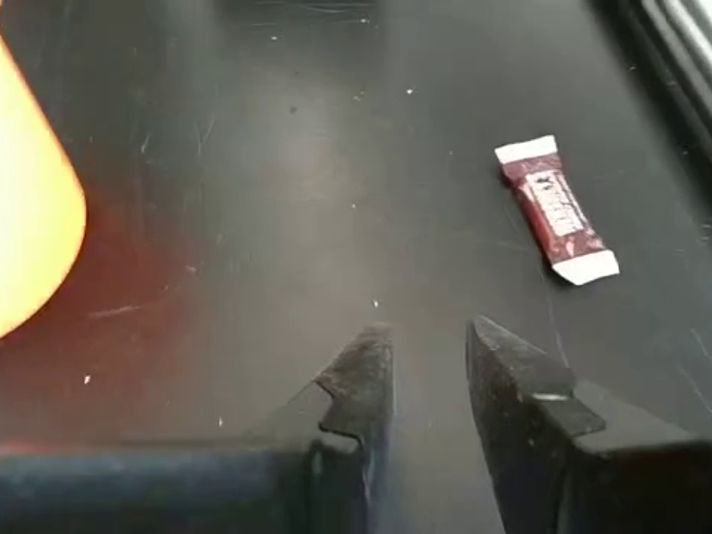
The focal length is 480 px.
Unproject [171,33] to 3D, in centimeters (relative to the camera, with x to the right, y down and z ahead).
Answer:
(-10.3, -13.0, 27.1)

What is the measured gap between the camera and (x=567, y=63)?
0.925 feet

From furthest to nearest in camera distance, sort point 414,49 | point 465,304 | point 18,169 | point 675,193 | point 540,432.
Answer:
point 414,49 > point 675,193 > point 465,304 > point 18,169 > point 540,432

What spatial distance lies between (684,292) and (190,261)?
0.753 ft

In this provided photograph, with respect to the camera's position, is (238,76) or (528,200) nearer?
(528,200)

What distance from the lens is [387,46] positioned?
0.277 metres

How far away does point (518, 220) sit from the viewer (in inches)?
9.17

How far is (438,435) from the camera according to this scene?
18.9 cm

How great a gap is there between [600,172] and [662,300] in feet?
0.242

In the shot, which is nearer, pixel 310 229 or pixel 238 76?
pixel 310 229

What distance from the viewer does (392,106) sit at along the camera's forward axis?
0.259 m

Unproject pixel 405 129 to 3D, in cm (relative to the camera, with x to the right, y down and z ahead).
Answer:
(2.6, -7.2, 25.2)

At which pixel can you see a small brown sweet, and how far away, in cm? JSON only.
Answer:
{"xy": [555, 209], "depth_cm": 22.5}

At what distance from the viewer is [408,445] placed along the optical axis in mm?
187

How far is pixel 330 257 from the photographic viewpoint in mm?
219

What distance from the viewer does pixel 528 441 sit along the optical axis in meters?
0.071

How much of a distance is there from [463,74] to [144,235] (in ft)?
0.624

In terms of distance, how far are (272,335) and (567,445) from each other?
15.6 centimetres
